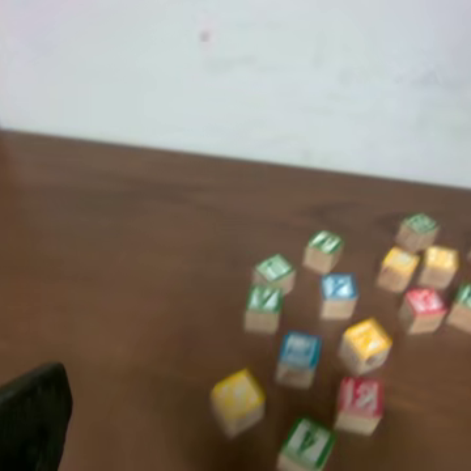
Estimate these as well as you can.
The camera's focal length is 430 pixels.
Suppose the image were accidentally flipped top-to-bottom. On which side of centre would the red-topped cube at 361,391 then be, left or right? right
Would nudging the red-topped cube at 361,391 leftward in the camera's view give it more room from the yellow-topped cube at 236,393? no
